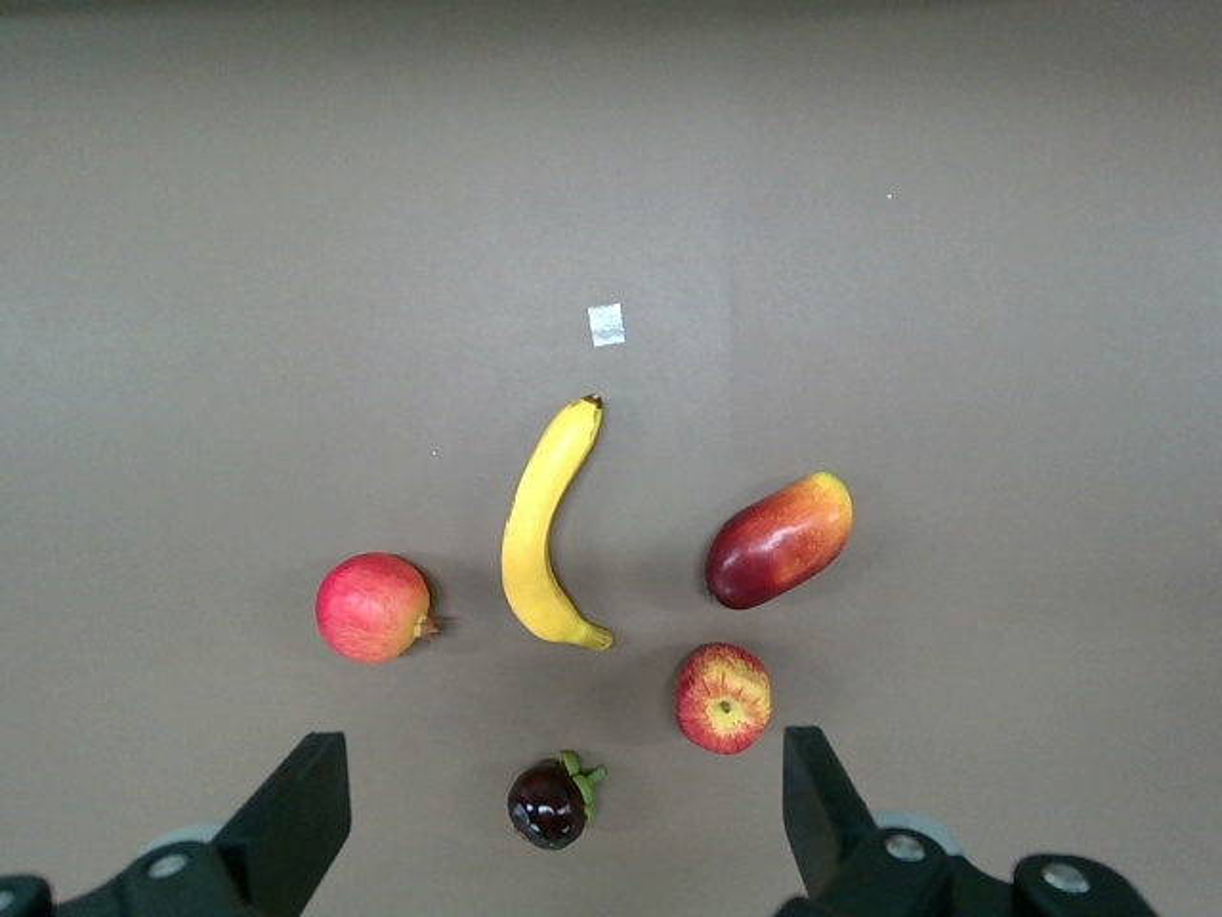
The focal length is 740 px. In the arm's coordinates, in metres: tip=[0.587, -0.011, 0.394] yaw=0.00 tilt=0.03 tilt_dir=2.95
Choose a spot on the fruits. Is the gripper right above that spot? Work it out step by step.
Fruits: pixel (548, 809)
Where the gripper would land: (618, 504)
Error right in the picture ≈ -0.052 m
Error up in the picture ≈ -0.202 m
Picture right, in the arm's axes = (cos(yaw), sin(yaw)) = (cos(0.00), sin(0.00)) = (1.000, 0.000)
Picture up, in the arm's axes = (-sin(yaw), cos(yaw)) = (0.000, 1.000)
Move = error right × picture right + error up × picture up = -0.052 × (1.000, 0.000) + (-0.202) × (0.000, 1.000) = (-0.052, -0.202) m
New position = tip + move = (0.587, -0.011) + (-0.052, -0.202) = (0.535, -0.213) m
Length of the move = √((-0.052)² + (-0.202)²) = 0.209 m
Lined up (within 0.02 m)? 0.209 ≥ 0.02, so no
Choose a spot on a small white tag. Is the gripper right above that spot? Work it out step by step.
Small white tag: pixel (606, 325)
Where the gripper would land: (618, 504)
Error right in the picture ≈ -0.007 m
Error up in the picture ≈ 0.134 m
Picture right, in the arm's axes = (cos(yaw), sin(yaw)) = (cos(0.00), sin(0.00)) = (1.000, 0.000)
Picture up, in the arm's axes = (-sin(yaw), cos(yaw)) = (0.000, 1.000)
Move = error right × picture right + error up × picture up = -0.007 × (1.000, 0.000) + 0.134 × (0.000, 1.000) = (-0.007, 0.134) m
New position = tip + move = (0.587, -0.011) + (-0.007, 0.134) = (0.580, 0.123) m
Length of the move = √((-0.007)² + 0.134²) = 0.134 m
Lined up (within 0.02 m)? 0.134 ≥ 0.02, so no
